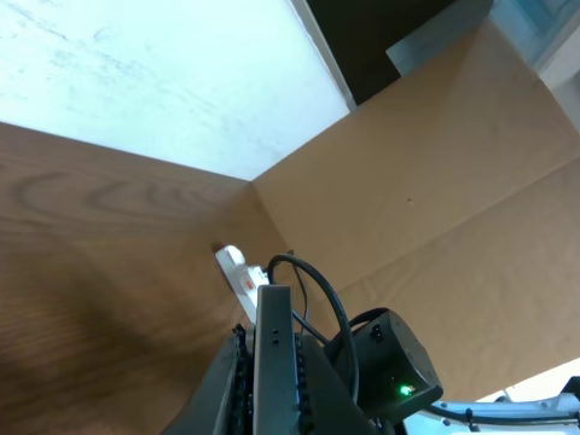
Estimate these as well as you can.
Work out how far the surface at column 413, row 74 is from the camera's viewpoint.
about 1.068 meters
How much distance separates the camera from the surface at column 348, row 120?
about 1.125 meters
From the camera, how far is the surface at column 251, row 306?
about 0.737 meters
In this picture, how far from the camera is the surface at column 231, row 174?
about 1.071 meters
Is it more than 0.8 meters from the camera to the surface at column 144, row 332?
no
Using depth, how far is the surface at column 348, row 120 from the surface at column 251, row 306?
about 0.636 meters
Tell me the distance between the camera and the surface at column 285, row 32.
about 0.608 meters
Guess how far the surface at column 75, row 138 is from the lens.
about 0.566 meters
